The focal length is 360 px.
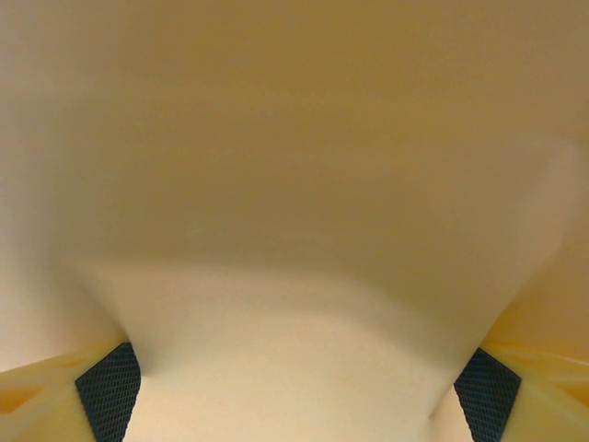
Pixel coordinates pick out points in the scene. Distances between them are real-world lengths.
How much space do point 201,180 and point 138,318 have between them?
0.04 m

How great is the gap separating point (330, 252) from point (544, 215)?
4.2 centimetres

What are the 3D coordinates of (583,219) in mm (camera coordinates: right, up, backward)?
(58, 1, -70)

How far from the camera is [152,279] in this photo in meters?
0.08

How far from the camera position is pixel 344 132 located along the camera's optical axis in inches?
2.47

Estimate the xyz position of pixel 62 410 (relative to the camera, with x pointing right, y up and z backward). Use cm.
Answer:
(-4.2, -3.4, -6.5)

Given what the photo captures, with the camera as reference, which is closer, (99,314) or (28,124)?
(28,124)

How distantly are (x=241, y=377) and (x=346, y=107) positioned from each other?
7.2 cm

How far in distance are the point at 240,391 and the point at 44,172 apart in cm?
7.0

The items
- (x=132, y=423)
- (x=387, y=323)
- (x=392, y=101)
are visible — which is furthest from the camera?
(x=132, y=423)

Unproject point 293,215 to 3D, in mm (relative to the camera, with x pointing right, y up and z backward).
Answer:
(1, 1, -71)

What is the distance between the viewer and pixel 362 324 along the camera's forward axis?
0.08m

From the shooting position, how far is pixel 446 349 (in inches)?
3.43

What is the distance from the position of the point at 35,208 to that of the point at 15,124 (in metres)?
0.02

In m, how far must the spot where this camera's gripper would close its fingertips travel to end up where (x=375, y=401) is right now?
0.03

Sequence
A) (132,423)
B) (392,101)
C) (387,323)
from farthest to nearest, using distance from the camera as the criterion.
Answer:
(132,423)
(387,323)
(392,101)

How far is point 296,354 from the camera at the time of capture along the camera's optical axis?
0.09 m

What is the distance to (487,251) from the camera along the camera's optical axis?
74mm

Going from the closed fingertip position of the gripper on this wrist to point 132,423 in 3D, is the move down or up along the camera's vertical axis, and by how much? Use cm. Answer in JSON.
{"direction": "down", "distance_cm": 2.4}

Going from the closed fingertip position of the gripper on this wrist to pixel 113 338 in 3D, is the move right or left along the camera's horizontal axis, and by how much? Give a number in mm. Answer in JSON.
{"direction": "left", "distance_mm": 45}

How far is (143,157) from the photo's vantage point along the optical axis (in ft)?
0.22

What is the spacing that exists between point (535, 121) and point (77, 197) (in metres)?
0.09

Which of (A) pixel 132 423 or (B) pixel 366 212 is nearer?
(B) pixel 366 212

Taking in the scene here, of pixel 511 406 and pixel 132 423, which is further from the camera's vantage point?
pixel 132 423

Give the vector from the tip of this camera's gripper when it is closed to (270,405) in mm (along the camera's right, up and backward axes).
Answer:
(-7, -16, -7)

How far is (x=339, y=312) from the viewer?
0.08 m

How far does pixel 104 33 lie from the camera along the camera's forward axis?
0.06 meters
